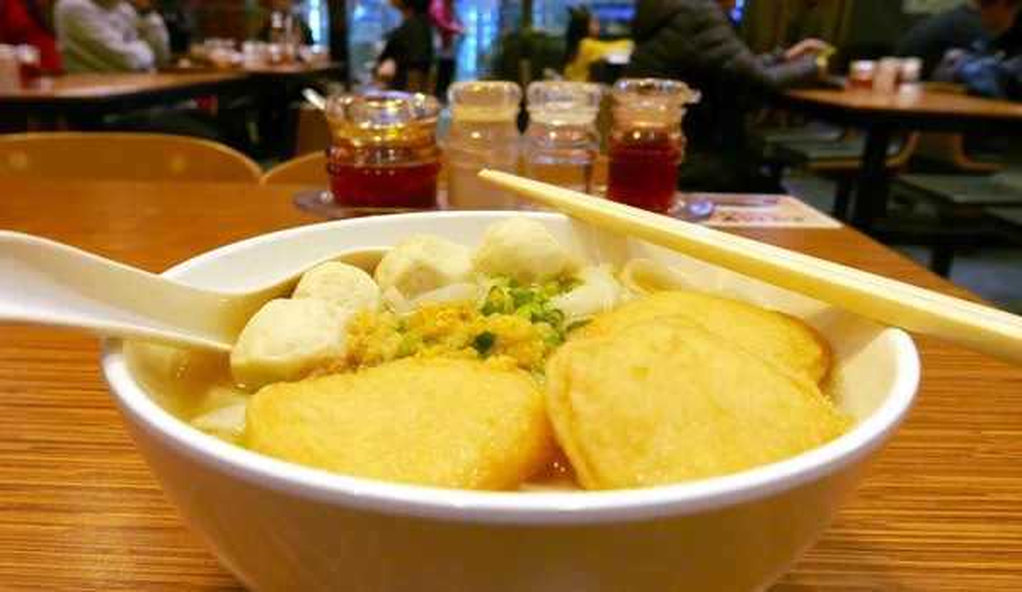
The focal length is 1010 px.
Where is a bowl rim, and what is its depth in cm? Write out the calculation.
Position in the image: (503, 504)
Edge pixels: (121, 409), (884, 443)
Size in pixels = sqrt((884 - 121)**2 + (443 - 409)**2) = 764 px
Actual size ~ 16.8 cm
Distance from the camera = focal length * actual size / size in pixels = 1010 * 16.8 / 764 = 22.2 cm
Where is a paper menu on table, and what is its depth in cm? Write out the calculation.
Position in the image: (765, 213)
Edge pixels: (714, 210), (840, 223)
Size in pixels = sqrt((840 - 714)**2 + (223 - 210)**2) = 127 px
Actual size ~ 7.7 cm
Distance from the camera = focal length * actual size / size in pixels = 1010 * 7.7 / 127 = 61.2 cm
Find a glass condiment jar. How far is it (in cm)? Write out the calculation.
Position in the image: (648, 142)
Edge pixels: (639, 206), (654, 79)
Size in pixels = sqrt((654 - 639)**2 + (206 - 79)**2) = 128 px
Actual size ~ 7.4 cm
Distance from the camera = focal length * actual size / size in pixels = 1010 * 7.4 / 128 = 58.4 cm
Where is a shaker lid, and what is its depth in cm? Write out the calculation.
Position in the image: (654, 92)
Edge pixels: (614, 91), (700, 96)
Size in pixels = sqrt((700 - 614)**2 + (96 - 91)**2) = 86 px
Actual size ~ 5.2 cm
Distance from the camera = focal length * actual size / size in pixels = 1010 * 5.2 / 86 = 61.1 cm
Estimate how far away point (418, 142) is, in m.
0.572
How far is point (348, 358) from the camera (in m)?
0.302
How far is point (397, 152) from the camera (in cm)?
56.7
